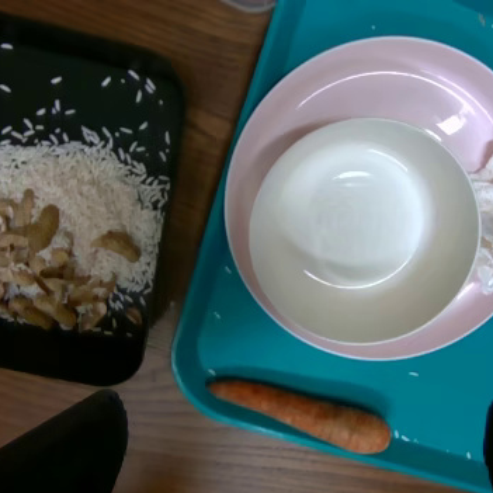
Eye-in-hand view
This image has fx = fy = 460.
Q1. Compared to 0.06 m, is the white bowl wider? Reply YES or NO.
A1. YES

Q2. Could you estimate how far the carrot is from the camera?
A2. Somewhere near 0.293 m.

